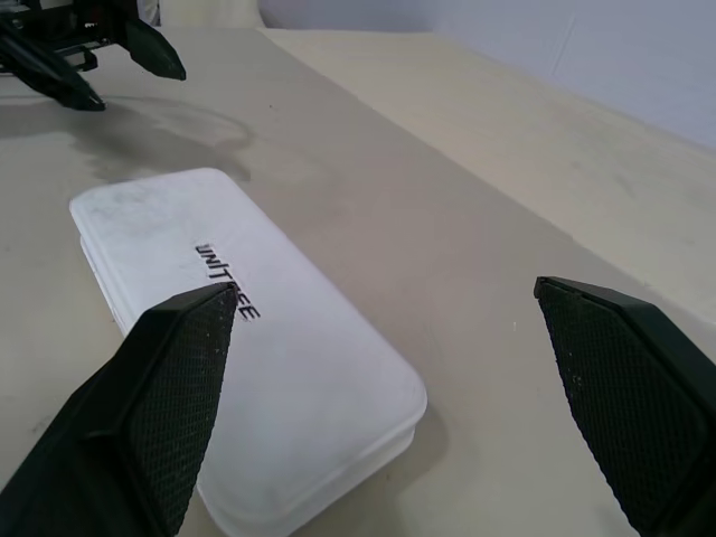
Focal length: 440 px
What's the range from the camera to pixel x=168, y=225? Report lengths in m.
about 0.223 m

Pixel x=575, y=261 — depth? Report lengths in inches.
about 12.3 in

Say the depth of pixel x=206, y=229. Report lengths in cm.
about 22.6 cm

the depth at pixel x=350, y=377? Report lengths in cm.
about 16.4 cm

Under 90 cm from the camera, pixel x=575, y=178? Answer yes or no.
yes

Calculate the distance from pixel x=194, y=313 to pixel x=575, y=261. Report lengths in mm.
about 300 mm

